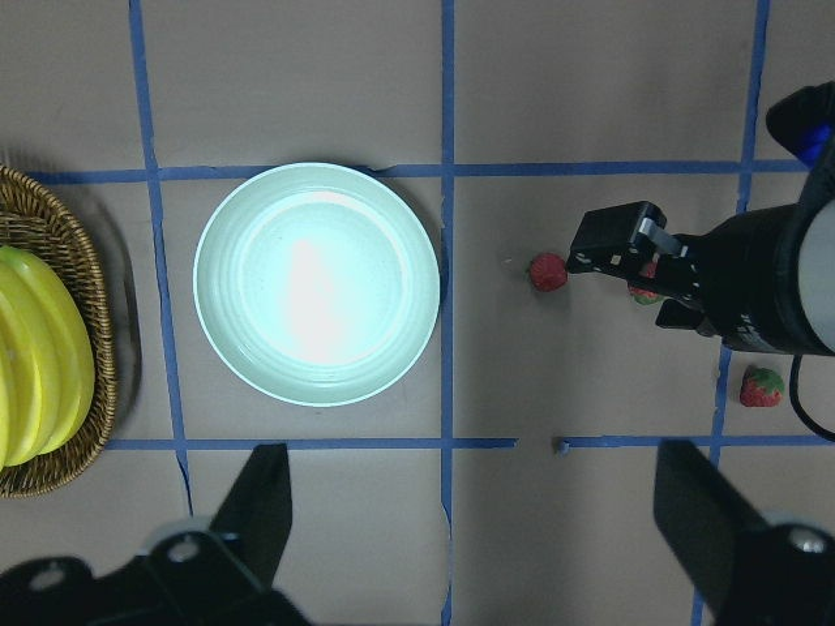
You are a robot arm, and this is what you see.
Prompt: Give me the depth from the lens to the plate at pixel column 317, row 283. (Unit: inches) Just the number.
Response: 20

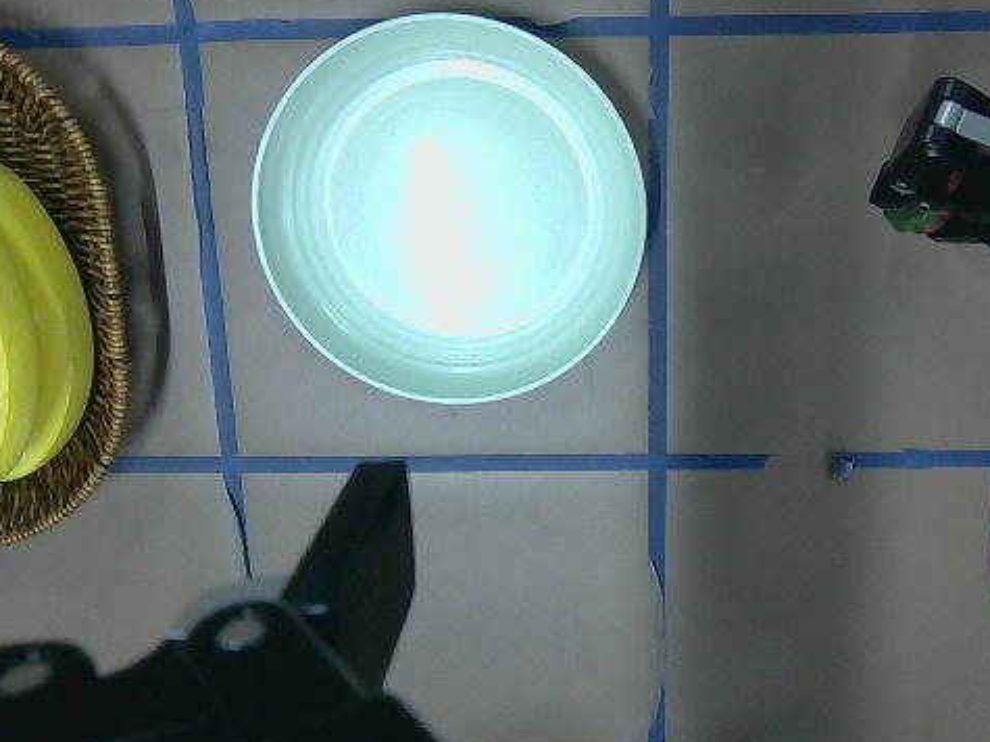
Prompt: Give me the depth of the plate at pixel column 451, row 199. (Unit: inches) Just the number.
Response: 20

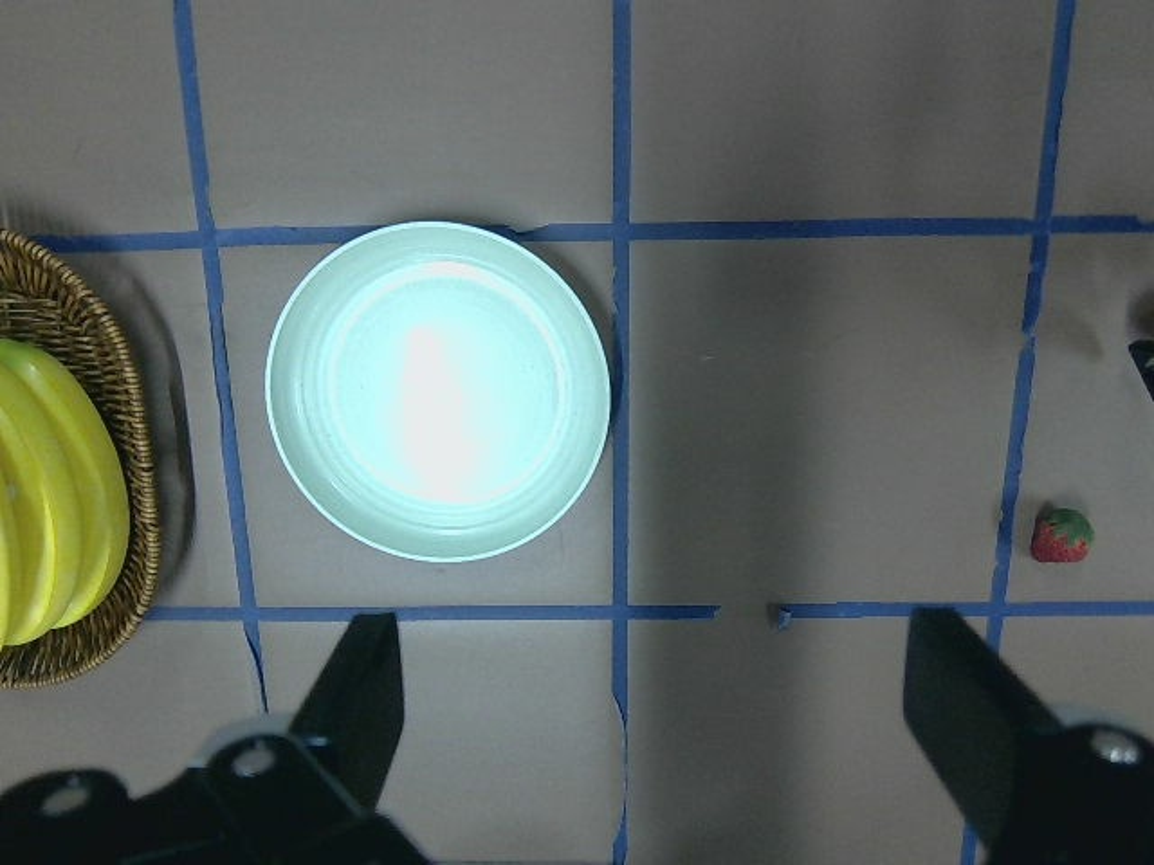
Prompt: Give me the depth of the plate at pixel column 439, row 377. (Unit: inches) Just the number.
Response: 19

